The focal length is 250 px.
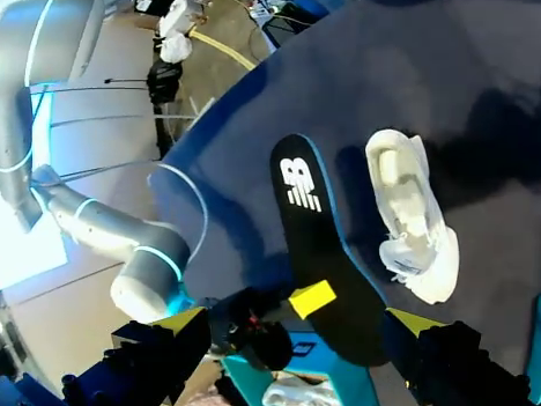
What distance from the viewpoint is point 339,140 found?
0.42 metres

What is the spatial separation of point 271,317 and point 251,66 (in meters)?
1.61

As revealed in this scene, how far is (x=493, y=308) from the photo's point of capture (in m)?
0.27

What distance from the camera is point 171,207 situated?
2.772 feet

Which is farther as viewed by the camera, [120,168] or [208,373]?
[208,373]

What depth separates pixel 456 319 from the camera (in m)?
0.32

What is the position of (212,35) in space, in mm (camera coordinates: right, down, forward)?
(-532, -1415, 1676)

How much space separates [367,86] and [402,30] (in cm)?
13.4

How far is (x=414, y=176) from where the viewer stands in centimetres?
32.8

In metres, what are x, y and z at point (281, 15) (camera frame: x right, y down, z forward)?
(0.020, -0.836, 0.855)

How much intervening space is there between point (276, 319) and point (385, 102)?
0.37 metres

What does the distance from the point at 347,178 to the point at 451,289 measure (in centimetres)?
26.8

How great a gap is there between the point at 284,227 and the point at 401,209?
0.731 feet

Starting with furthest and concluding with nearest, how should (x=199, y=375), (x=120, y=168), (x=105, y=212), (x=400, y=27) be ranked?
1. (x=199, y=375)
2. (x=120, y=168)
3. (x=105, y=212)
4. (x=400, y=27)

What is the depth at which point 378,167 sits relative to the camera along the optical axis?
1.076 ft

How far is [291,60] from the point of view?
452 millimetres

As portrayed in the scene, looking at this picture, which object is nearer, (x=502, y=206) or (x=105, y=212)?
(x=502, y=206)

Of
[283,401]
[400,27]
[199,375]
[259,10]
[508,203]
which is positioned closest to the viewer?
[508,203]

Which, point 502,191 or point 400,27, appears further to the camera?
point 400,27

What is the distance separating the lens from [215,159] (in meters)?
0.64

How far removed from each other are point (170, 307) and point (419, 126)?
1.630 feet

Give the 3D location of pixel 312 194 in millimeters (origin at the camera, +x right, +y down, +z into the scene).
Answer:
(38, -8, 222)

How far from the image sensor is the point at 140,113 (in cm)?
203.1
